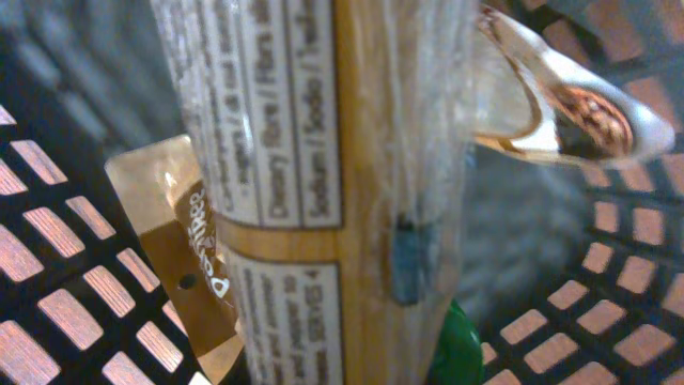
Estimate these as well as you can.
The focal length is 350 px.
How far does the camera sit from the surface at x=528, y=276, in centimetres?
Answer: 22.3
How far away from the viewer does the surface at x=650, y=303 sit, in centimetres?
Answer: 16.8
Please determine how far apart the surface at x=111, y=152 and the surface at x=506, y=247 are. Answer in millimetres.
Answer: 247
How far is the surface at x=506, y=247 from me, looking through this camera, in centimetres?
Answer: 22.3
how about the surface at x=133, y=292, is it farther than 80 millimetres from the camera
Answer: Yes.
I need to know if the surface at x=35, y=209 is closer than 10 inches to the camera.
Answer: Yes.
